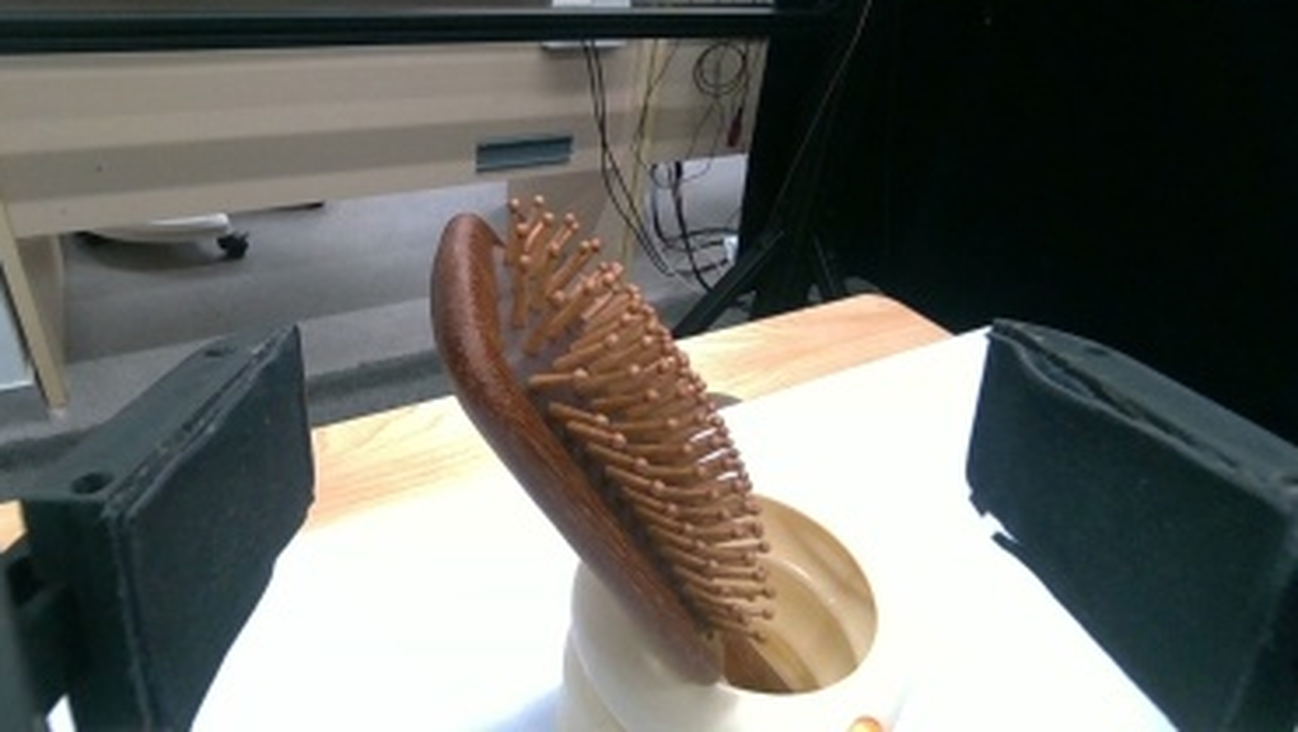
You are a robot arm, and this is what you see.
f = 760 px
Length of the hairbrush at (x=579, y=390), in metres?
0.118 m

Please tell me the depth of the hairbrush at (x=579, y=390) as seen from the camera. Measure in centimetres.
14.8 cm

